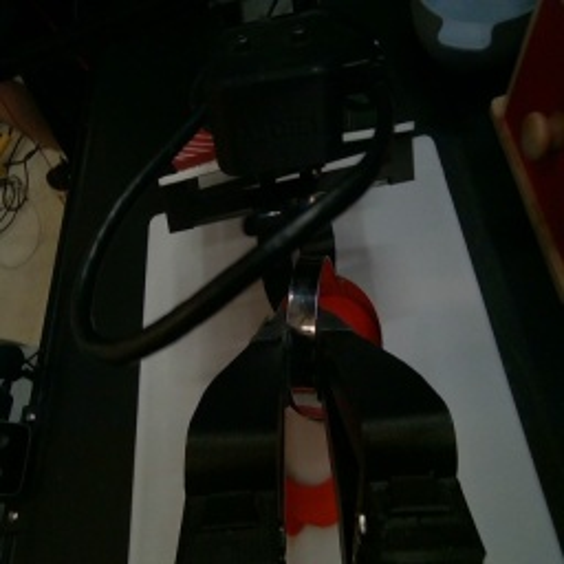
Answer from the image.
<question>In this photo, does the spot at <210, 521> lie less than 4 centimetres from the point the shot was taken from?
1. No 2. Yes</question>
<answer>1</answer>
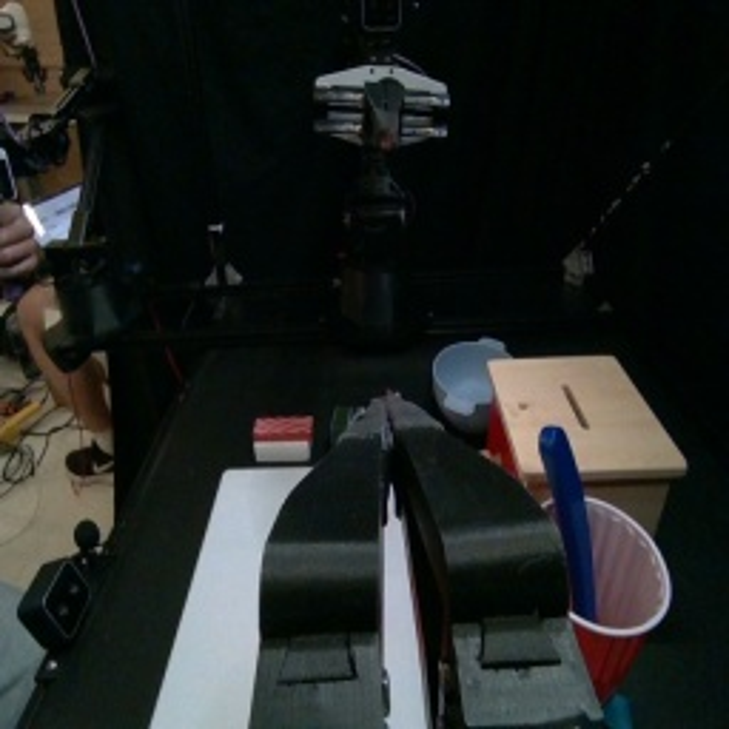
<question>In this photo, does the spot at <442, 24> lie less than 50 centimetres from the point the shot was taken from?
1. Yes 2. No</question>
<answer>2</answer>
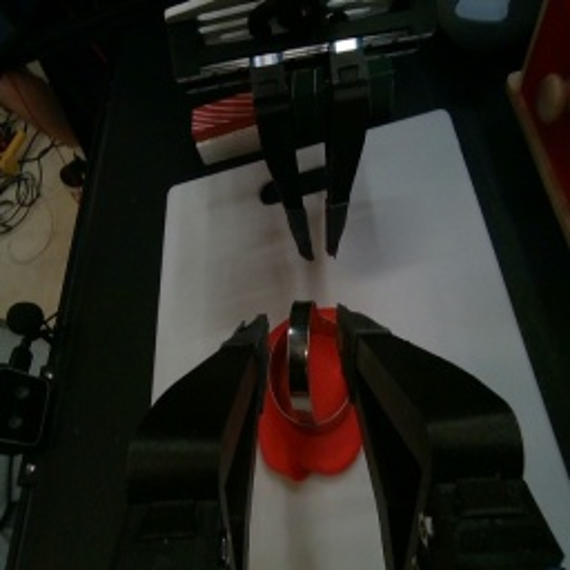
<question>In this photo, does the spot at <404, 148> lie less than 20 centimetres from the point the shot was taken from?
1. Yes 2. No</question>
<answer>2</answer>
